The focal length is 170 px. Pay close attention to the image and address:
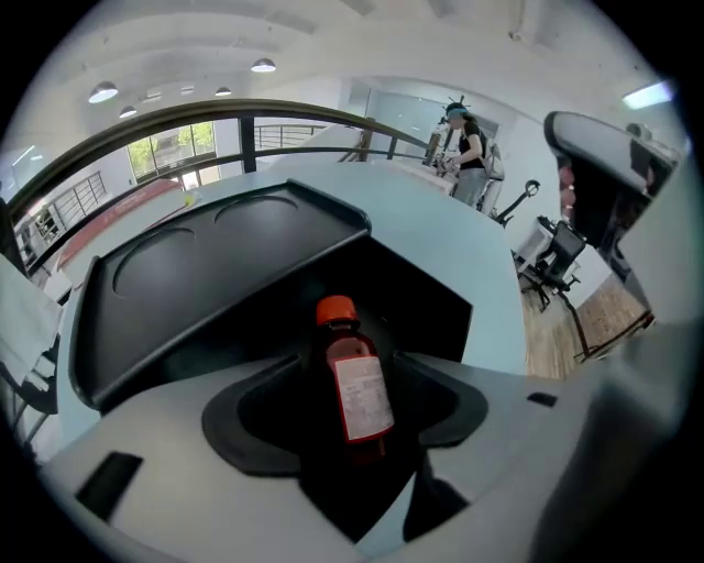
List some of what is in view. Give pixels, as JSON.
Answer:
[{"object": "black box", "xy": [210, 276]}, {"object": "small dark red bottle", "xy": [354, 386]}]

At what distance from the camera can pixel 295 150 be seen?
748mm
